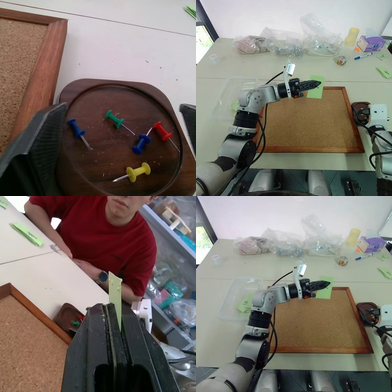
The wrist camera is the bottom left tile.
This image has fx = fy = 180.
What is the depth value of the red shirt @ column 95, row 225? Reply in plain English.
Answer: The red shirt @ column 95, row 225 is at a depth of 761 mm.
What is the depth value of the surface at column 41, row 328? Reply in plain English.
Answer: The surface at column 41, row 328 is at a depth of 268 mm.
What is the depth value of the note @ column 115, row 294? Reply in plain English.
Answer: The note @ column 115, row 294 is at a depth of 87 mm.
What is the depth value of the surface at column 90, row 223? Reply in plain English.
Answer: The surface at column 90, row 223 is at a depth of 759 mm.
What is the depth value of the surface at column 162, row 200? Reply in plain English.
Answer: The surface at column 162, row 200 is at a depth of 1325 mm.
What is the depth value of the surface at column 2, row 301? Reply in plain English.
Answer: The surface at column 2, row 301 is at a depth of 250 mm.
